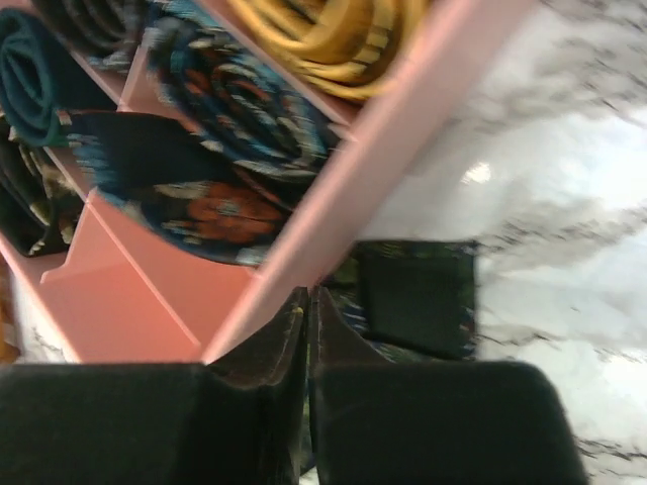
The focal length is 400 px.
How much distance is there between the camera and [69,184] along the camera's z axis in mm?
219

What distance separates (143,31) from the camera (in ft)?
0.55

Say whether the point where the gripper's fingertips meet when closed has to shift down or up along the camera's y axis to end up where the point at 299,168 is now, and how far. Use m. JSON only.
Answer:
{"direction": "up", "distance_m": 0.048}

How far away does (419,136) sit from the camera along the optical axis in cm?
16.2

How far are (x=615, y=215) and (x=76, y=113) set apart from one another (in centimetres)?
21.4

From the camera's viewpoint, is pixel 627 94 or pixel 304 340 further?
pixel 627 94

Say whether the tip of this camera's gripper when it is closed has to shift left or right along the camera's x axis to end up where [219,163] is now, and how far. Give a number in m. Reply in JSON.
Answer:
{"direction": "left", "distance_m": 0.038}

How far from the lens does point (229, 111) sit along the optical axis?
0.523 ft

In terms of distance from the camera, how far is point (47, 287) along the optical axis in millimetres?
225

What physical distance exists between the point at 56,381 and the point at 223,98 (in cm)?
14.7

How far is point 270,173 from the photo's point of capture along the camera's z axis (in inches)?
5.97

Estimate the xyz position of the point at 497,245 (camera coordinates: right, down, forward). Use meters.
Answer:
(0.076, 0.000, 0.175)

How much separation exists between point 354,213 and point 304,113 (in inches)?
1.89

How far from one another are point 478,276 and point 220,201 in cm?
11.8

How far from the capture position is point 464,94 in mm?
172

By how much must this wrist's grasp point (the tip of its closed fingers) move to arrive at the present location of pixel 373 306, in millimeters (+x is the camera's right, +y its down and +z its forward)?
(31, 13, 59)

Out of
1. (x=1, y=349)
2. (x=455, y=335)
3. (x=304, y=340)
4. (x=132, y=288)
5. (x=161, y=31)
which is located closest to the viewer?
(x=304, y=340)

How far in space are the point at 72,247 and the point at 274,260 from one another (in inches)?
6.15

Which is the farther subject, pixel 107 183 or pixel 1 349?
pixel 1 349

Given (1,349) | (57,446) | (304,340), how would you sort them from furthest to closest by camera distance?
(1,349) > (304,340) > (57,446)

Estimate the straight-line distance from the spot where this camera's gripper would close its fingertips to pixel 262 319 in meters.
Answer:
0.02

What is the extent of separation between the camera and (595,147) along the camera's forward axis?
15.2 centimetres

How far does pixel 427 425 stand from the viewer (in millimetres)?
30

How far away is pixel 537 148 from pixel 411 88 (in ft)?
0.28

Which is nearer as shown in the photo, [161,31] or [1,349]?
[161,31]

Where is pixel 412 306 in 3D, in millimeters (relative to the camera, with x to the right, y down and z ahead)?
(43, 31, 197)

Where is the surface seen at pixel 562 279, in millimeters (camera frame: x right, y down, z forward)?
(99, 15, 164)
